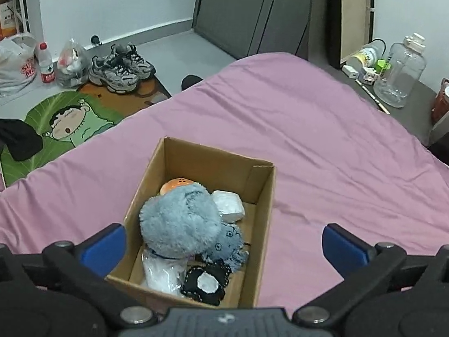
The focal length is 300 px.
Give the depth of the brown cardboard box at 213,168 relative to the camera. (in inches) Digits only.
16.3
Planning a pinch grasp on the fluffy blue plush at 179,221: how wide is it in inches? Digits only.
3.6
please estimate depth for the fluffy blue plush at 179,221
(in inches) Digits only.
12.1
